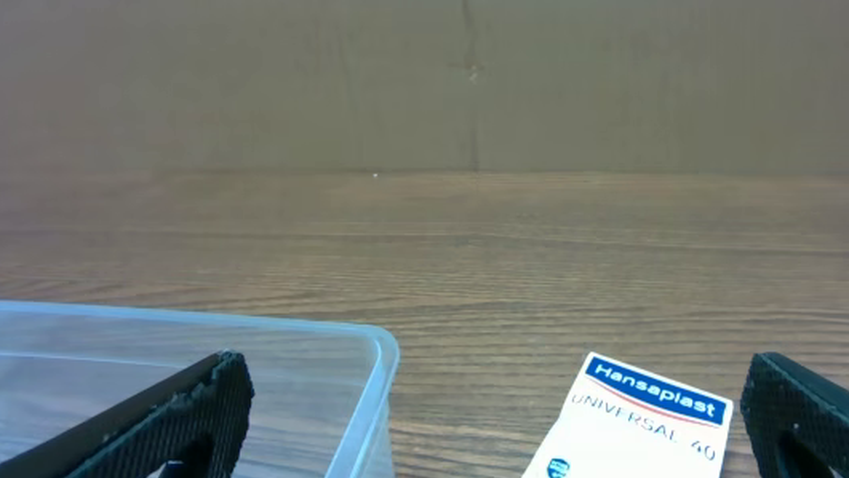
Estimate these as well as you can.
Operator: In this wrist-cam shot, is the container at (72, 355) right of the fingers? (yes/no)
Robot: No.
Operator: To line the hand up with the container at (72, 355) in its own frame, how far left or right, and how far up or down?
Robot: Left: 22.5 cm, down: 12.4 cm.
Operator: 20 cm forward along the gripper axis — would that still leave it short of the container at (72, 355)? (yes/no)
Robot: No.
